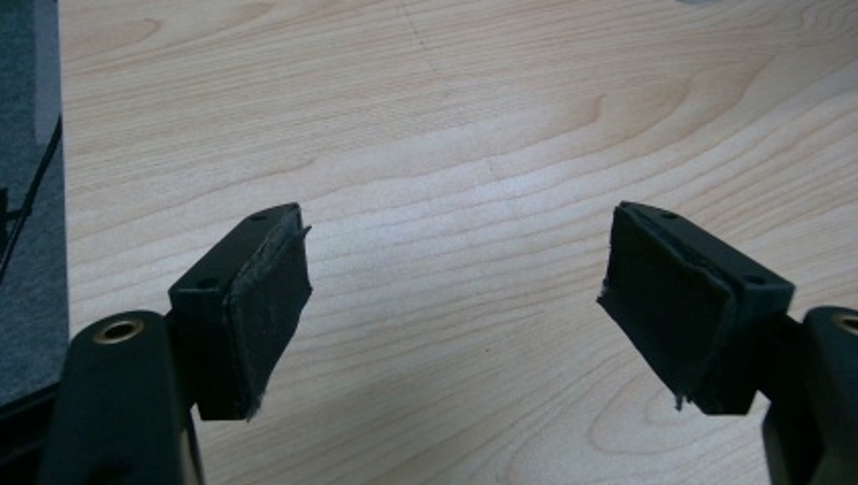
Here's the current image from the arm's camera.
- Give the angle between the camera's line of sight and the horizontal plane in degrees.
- 64°
